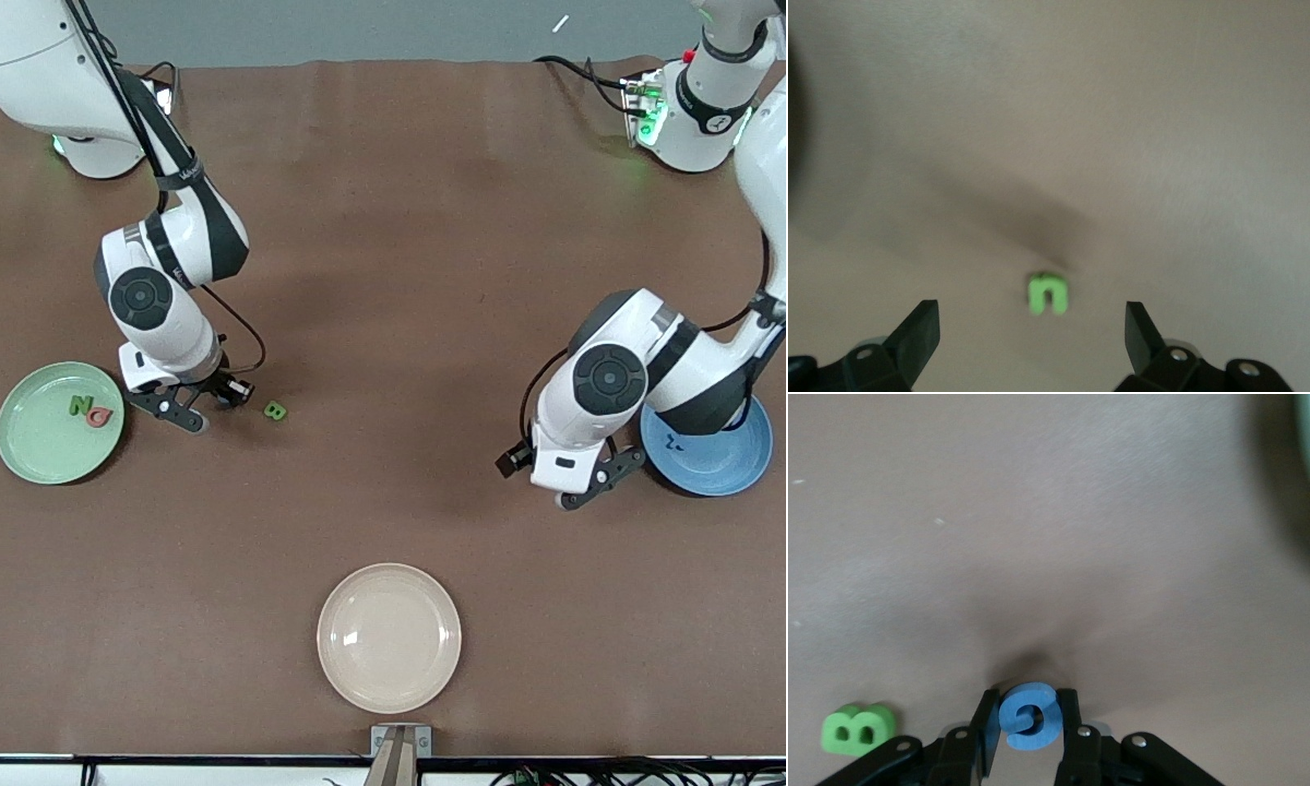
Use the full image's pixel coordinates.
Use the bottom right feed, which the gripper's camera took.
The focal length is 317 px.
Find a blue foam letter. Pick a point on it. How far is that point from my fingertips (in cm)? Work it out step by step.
Where the fingertips would meet: pixel (1029, 706), depth ~ 16.4 cm
Blue foam letter: pixel (1026, 716), depth ~ 15.0 cm
Ahead = object depth - fingertip depth = 15.0 - 16.4 = -1.4 cm
Right of the fingertips ~ -0.1 cm
Down from the fingertips ~ 0.0 cm
Total distance = sqrt(ahead**2 + right**2 + down**2) = sqrt((-1.4)**2 + (-0.1)**2 + 0.0**2) = 1.4 cm
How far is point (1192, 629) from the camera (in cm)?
15.4
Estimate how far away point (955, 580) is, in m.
0.15
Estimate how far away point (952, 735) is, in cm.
11.5
